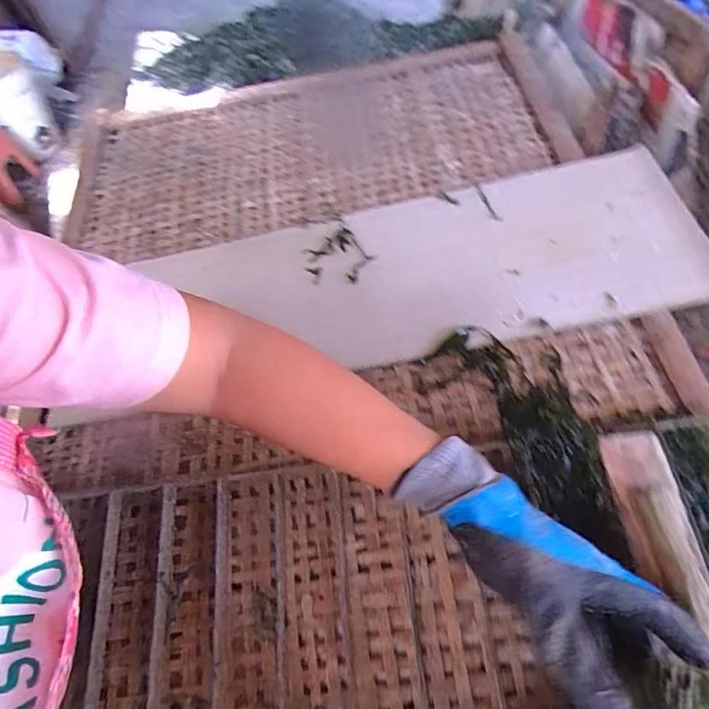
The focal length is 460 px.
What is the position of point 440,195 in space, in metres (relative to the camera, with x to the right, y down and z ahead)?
(0.117, -0.216, 0.620)

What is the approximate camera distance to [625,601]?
0.283 m

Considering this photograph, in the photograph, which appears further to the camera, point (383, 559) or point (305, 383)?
point (383, 559)

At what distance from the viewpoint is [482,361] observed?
1.669 feet

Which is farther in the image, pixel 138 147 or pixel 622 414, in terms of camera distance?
pixel 138 147

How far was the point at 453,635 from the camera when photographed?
39.7 cm

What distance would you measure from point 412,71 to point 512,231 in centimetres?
44.9

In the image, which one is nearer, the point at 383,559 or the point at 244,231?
the point at 383,559

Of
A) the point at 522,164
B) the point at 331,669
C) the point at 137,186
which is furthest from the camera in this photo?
the point at 137,186

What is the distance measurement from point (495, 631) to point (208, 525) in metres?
0.296

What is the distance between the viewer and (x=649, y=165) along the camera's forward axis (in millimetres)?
591

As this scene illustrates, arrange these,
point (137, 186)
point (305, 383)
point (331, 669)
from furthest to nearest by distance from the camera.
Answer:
point (137, 186) → point (331, 669) → point (305, 383)

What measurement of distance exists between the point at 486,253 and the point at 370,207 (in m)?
0.181

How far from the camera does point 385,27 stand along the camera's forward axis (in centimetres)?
111.6

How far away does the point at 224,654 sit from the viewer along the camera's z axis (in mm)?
419

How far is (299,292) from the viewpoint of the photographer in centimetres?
59.1

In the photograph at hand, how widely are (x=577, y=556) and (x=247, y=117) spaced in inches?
33.25

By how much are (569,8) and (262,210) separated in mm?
766

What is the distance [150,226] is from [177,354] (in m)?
0.539

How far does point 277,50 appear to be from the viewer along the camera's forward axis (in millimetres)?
929

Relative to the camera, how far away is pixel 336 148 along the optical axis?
2.297 feet

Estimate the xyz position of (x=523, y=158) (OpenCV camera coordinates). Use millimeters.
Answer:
(247, -286, 667)

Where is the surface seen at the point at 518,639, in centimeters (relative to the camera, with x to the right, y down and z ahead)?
(14.3, 24.8, 39.7)
